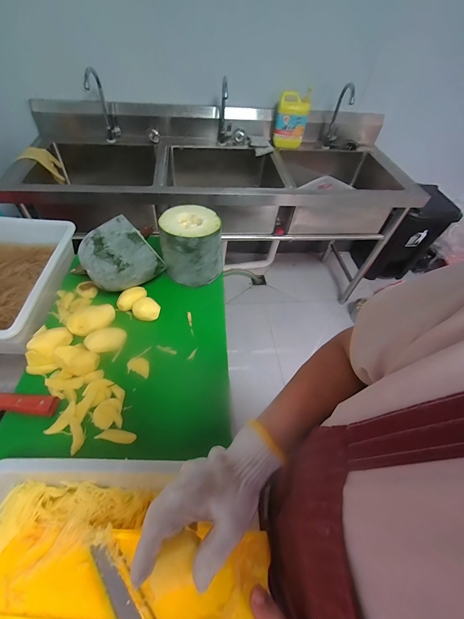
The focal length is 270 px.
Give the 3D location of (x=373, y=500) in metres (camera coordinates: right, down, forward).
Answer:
(0.092, 0.126, 0.180)

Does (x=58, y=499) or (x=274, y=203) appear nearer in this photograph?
(x=58, y=499)

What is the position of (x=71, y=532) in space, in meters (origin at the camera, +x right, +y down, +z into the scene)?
(-0.209, 0.291, 0.340)

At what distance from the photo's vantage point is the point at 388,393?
20.2cm

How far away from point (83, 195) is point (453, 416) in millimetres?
1302

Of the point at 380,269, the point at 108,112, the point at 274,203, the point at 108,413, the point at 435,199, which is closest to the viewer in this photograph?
the point at 108,413

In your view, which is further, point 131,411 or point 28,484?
point 131,411

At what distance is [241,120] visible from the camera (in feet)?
4.745

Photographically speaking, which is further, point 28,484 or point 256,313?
point 256,313

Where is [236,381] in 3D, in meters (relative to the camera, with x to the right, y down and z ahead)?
(0.026, 0.490, 1.828)

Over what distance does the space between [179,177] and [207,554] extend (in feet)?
5.367

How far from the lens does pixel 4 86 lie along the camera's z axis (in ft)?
5.060

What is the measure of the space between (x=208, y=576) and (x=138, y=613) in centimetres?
8.5

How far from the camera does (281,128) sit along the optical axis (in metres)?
1.427

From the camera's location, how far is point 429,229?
6.021 ft

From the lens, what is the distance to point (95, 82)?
1206 millimetres

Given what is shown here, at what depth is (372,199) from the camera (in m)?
1.288

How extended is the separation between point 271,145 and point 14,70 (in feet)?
5.366

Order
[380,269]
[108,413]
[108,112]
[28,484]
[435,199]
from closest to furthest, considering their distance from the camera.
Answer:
[28,484] < [108,413] < [108,112] < [435,199] < [380,269]

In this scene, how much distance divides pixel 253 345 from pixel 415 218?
1288 mm

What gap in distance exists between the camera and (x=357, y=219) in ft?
4.620

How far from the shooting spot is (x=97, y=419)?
46.7 centimetres

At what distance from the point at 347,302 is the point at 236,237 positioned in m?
1.064
